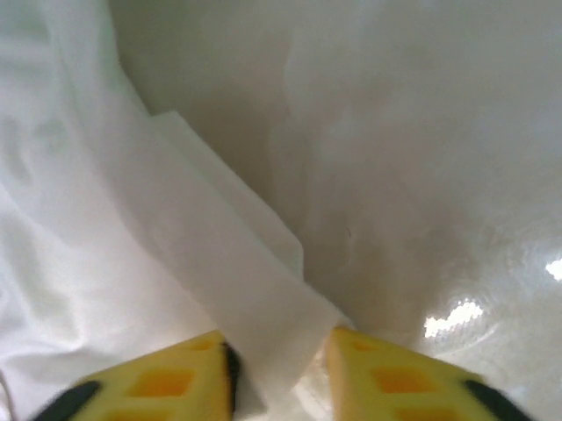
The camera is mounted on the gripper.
Depth-wise, which is further back, the spot at (210, 217) or the spot at (39, 368)?
(a) the spot at (39, 368)
(b) the spot at (210, 217)

(a) the spot at (39, 368)

Can you estimate how far the hem near (263, 307) is from the spot at (343, 374)?
(a) 25 millimeters
(b) 13 millimeters

(a) 25 millimeters

Depth of the hem near (263, 307) from the viewer?
(a) 601 millimeters
(b) 314 millimeters
(c) 86 millimeters
(d) 164 millimeters

(c) 86 millimeters

How far apart are the spot at (493, 124) and the spot at (170, 192) in real space, point to point?
(a) 117 millimeters
(b) 293 millimeters
(c) 185 millimeters
(d) 74 millimeters

(d) 74 millimeters

How far are the spot at (420, 281) and the spot at (210, 217) from each other?
(a) 54 millimeters
(b) 38 millimeters
(c) 77 millimeters
(d) 110 millimeters

(a) 54 millimeters

The spot at (381, 240) is how far from the camera?
(a) 85 millimeters
(b) 141 millimeters
(c) 30 millimeters
(d) 51 millimeters

(a) 85 millimeters

